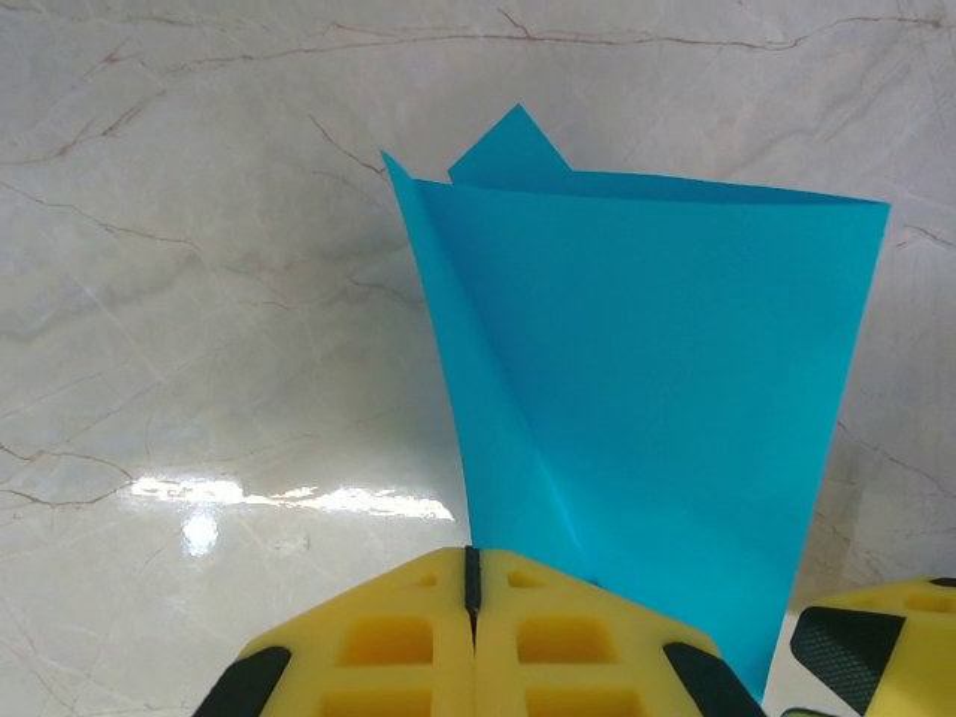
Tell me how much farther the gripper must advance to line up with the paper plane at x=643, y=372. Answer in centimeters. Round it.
5 centimetres.
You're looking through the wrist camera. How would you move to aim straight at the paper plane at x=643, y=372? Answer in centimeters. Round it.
Right by 4 centimetres; up by 1 centimetre.
